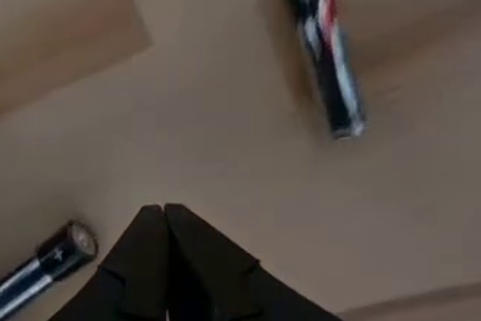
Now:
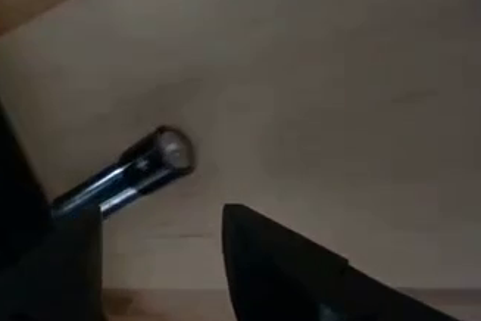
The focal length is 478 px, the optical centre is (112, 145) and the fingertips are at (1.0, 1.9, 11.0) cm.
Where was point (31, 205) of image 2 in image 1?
out of view
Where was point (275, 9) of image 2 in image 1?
[149, 130]
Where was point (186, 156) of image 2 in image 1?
[92, 244]
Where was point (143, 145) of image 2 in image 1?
[56, 237]
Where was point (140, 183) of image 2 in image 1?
[55, 271]
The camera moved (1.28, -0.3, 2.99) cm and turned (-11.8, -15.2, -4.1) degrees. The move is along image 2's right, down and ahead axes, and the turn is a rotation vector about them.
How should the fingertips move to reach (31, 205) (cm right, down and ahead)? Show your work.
Same point in image 1: out of view, so can't triangulate
Depth by eye ≈ 15.7 cm
Right of the camera = (x − centre x) × depth / focal length = (31 − 112) × 15.7 / 478 = -2.7 cm
Down from the camera = (y − centre y) × depth / focal length = (205 − 145) × 15.7 / 478 = 2.0 cm
Offset = (right, down, depth) − fingertips = (-2.7, 2.0, 15.7) − (1.0, 1.9, 11.0) = (-3.7, 0.1, 4.7) cm
Would the fingertips close on that exact spot? no
